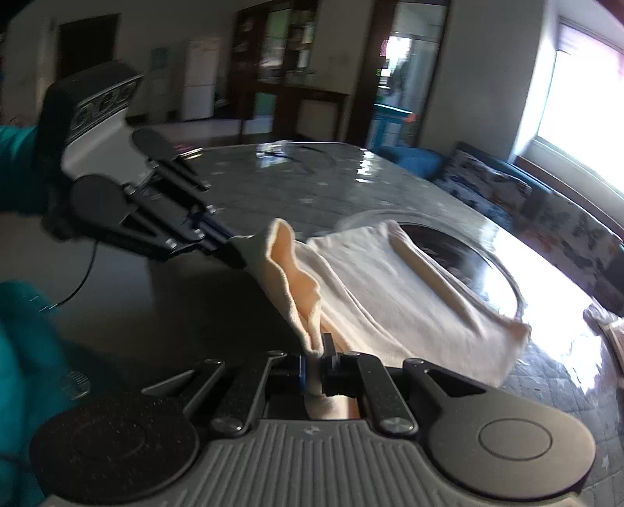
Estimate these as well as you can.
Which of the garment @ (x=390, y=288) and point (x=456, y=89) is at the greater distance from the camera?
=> Point (x=456, y=89)
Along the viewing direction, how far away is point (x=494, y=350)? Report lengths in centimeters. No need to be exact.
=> 27 cm
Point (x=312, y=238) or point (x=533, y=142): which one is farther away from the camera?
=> Point (x=533, y=142)
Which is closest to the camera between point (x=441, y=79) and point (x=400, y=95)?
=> Point (x=441, y=79)
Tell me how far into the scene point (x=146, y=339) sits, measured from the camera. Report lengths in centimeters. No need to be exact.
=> 22 cm
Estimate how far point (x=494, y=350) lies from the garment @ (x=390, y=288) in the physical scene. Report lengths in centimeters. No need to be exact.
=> 15 cm
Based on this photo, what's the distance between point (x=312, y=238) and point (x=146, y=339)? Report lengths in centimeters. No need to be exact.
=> 24 cm
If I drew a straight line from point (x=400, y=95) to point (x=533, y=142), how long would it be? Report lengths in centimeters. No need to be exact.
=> 244 cm
